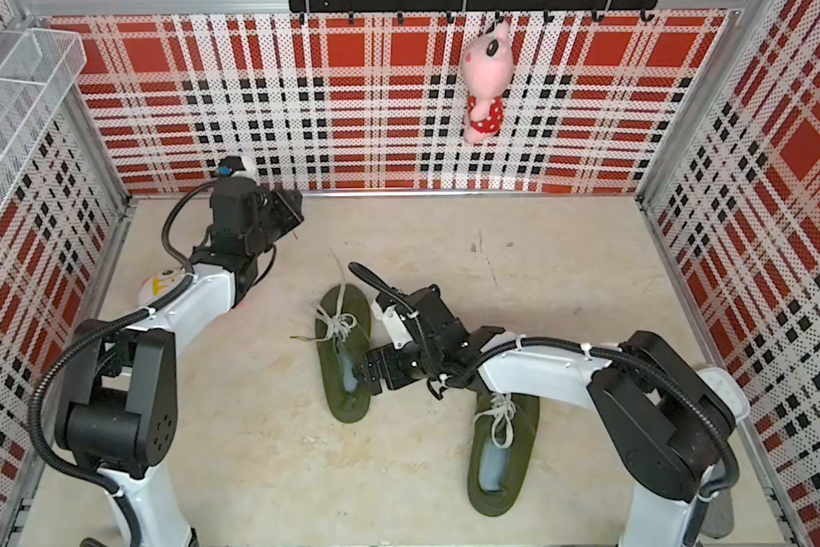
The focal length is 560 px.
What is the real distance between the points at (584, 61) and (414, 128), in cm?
34.4
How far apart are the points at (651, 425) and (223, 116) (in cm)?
93.2
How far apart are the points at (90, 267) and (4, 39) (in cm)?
47.4
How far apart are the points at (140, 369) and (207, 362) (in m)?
0.49
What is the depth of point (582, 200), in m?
1.24
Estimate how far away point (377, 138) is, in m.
1.19
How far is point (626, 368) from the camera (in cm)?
53.9
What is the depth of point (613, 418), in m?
0.50
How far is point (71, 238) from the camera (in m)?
1.09
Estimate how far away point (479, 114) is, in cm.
97.9
